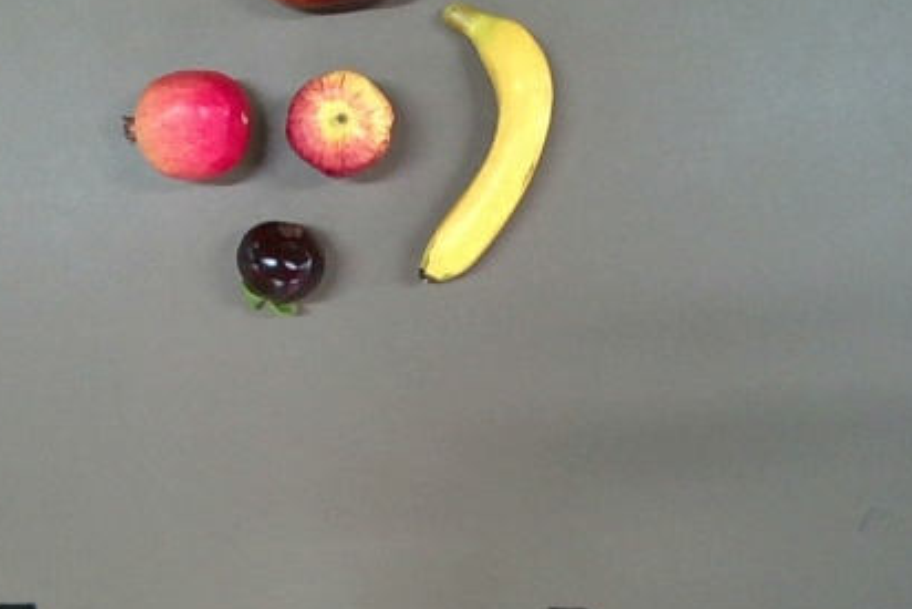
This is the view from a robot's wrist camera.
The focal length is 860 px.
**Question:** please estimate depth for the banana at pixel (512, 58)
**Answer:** about 57.3cm

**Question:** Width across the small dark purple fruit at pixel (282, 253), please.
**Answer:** about 5.9cm

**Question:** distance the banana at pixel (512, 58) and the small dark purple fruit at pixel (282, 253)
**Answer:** about 20.2cm

